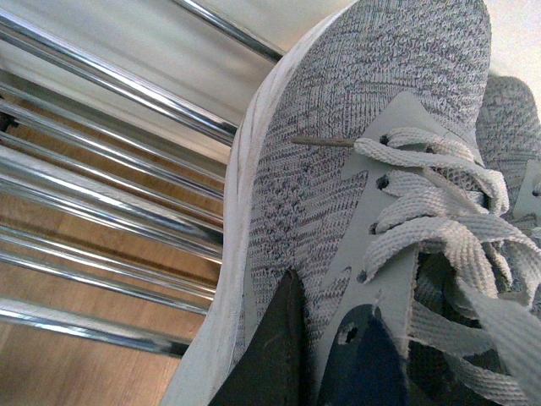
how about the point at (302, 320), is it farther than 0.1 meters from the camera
No
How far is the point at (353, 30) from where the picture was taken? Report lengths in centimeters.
12.4 centimeters
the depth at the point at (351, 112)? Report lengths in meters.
0.110 meters
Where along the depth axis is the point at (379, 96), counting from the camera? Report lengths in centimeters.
11.0 centimeters
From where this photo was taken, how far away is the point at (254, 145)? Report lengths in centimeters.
13.1 centimeters
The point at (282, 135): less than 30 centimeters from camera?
Yes
